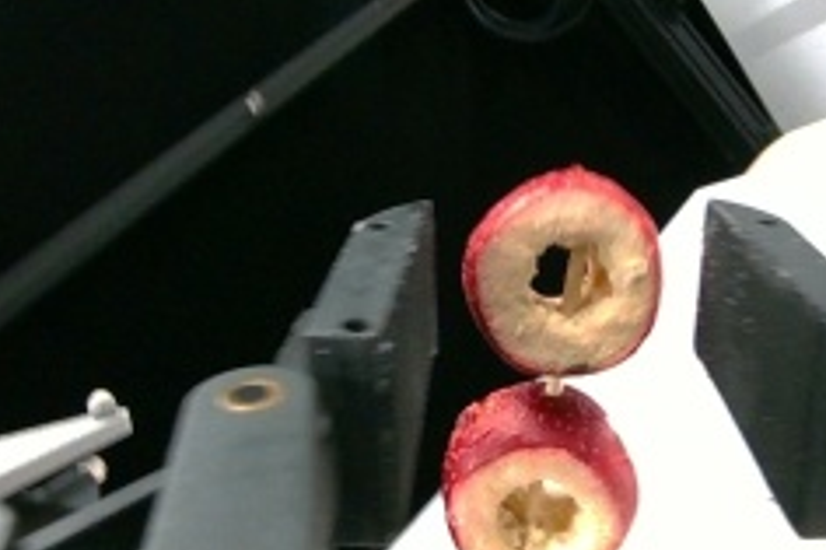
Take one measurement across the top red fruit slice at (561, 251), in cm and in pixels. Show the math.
Real size ≈ 2.5 cm
Endpoints: (561, 169), (561, 373)
Size in pixels = 373 - 169 = 204 px
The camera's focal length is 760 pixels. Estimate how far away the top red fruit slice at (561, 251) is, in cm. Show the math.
Depth = focal length * real size / size in pixels = 760 * 2.5 / 204 = 9.3 cm
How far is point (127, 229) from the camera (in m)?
1.107
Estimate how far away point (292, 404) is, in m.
0.066
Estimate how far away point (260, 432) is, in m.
0.063
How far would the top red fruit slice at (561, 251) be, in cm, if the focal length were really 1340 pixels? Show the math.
Depth = focal length * real size / size in pixels = 1340 * 2.5 / 204 = 16.4 cm
